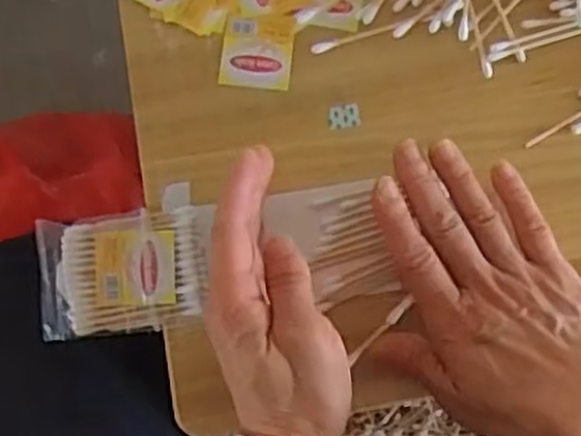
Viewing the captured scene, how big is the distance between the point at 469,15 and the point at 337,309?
0.585 ft

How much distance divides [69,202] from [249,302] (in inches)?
19.43

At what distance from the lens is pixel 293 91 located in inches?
17.81

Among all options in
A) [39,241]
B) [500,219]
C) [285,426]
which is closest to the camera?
[285,426]

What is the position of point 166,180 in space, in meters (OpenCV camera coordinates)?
(-0.069, -0.021, 0.447)

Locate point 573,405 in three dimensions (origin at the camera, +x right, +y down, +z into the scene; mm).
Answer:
(128, 85, 355)

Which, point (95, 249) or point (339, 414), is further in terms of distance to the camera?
point (95, 249)

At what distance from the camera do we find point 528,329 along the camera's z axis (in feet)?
1.231

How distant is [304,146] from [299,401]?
0.155 meters

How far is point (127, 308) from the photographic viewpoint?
0.433 m

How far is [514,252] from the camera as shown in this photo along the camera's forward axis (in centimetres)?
40.1

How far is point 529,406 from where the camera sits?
36.5 cm

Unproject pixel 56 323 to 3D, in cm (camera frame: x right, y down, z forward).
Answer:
(-12.8, 5.8, 44.4)

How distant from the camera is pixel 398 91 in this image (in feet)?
1.463

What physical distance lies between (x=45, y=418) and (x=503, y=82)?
0.325m

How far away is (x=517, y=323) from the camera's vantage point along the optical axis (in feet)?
1.239

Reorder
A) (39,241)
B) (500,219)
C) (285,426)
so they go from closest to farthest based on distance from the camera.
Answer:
(285,426) → (500,219) → (39,241)

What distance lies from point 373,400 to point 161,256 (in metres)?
0.137

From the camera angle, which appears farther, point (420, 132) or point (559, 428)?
point (420, 132)

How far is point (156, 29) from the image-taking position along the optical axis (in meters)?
0.462

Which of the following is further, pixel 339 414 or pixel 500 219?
pixel 500 219

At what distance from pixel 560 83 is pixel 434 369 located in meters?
0.175

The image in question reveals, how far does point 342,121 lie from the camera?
448mm
